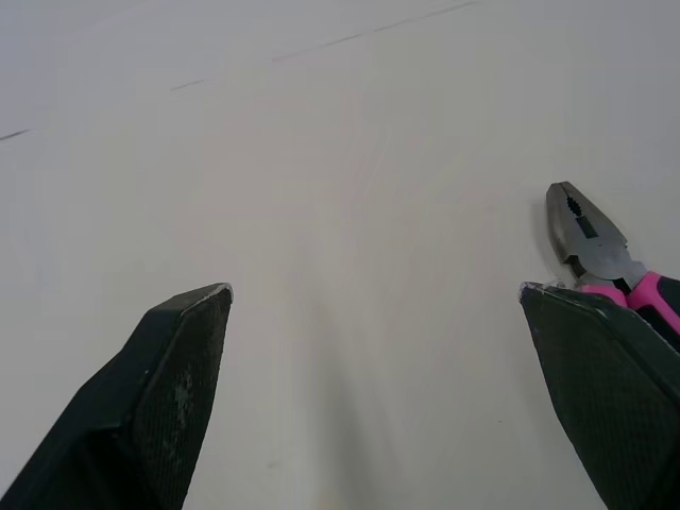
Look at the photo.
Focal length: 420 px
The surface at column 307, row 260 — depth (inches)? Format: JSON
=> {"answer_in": 8.3}
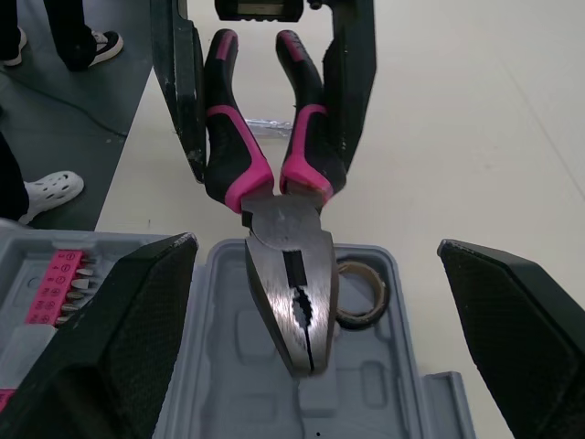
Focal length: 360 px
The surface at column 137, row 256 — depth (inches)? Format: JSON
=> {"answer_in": 3.0}
